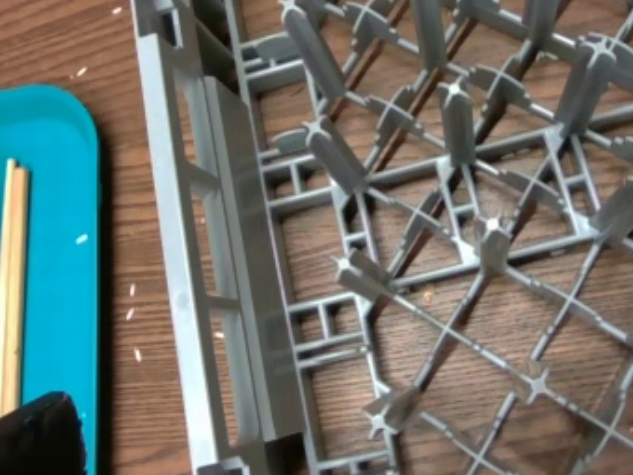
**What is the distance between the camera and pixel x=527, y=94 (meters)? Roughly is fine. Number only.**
0.27

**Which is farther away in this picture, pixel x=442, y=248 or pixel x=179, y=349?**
pixel x=442, y=248

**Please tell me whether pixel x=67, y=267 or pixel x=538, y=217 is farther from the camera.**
pixel x=67, y=267

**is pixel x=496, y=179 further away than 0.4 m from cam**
nope

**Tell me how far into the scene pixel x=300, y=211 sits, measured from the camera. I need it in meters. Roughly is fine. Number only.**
0.31

